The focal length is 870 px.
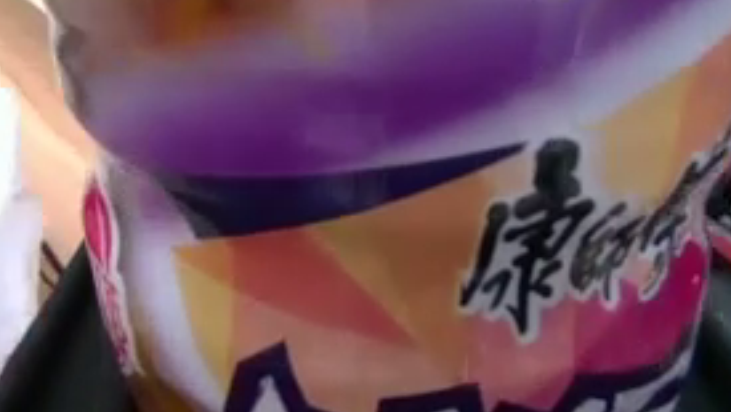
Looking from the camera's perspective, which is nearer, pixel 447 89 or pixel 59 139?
pixel 447 89

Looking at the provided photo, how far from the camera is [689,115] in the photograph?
6.9 centimetres

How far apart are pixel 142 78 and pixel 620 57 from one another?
35 millimetres

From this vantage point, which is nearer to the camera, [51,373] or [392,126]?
[392,126]

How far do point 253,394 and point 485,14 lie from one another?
3.6 centimetres

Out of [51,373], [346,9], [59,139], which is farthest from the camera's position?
[59,139]

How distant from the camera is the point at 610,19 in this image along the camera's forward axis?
0.062 metres

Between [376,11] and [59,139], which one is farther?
[59,139]

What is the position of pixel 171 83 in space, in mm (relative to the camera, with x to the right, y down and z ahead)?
(-14, -9, 63)

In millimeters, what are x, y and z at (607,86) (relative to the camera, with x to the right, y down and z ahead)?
(17, -9, 64)

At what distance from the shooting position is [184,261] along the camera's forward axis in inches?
2.73

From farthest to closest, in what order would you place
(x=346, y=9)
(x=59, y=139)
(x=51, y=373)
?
(x=59, y=139) > (x=51, y=373) > (x=346, y=9)

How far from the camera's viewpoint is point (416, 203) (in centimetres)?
6.5

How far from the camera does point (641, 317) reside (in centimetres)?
7.5

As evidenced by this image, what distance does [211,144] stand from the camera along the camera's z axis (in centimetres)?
6.4

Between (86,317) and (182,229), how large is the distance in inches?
1.23

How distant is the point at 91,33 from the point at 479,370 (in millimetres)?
40

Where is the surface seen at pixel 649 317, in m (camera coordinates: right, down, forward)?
(0.024, 0.009, 0.075)

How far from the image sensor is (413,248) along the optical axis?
0.217 ft

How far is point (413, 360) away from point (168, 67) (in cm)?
3.0

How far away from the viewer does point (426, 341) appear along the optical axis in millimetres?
69

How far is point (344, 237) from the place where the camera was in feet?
0.216

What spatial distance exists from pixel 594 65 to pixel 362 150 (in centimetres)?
1.7
